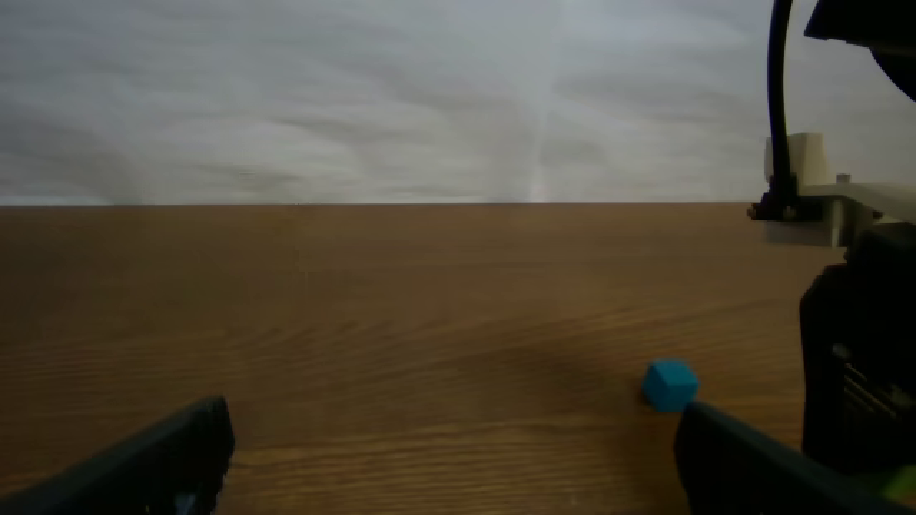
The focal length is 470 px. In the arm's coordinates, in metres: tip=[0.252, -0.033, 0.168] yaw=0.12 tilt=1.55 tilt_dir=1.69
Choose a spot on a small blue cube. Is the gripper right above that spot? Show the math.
Small blue cube: pixel (669, 385)
Spot straight below the gripper: below the image
Offset right in the image ~ 0.158 m
Offset up in the image ~ 0.189 m
Image right, in the arm's axes = (cos(yaw), sin(yaw)) = (cos(0.12), sin(0.12)) = (0.993, 0.120)
Image up, in the arm's axes = (-sin(yaw), cos(yaw)) = (-0.120, 0.993)
Move = offset right * image right + offset up * image up = 0.158 * (0.993, 0.120) + 0.189 * (-0.120, 0.993) = (0.134, 0.207) m
New position = tip + move = (0.252, -0.033) + (0.134, 0.207) = (0.386, 0.174) m
Distance to move = sqrt(0.134**2 + 0.207**2) = 0.247 m
Lined up (within 0.02 m)? 0.247 >= 0.02, so no
